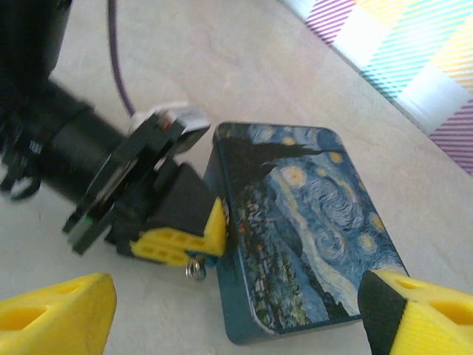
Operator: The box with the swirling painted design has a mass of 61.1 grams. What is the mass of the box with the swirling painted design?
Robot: Its mass is 61.1 grams.
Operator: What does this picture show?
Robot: A dark blue box decorated with a swirling starry night painting sits on a pale surface, with a black and yellow gripper device against its side and more yellow gripper fingers at the bottom edge.
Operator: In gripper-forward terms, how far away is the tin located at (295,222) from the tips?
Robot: ~11.5 cm.
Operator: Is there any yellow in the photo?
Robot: Yes, there is.
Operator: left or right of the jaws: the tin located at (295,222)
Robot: Right.
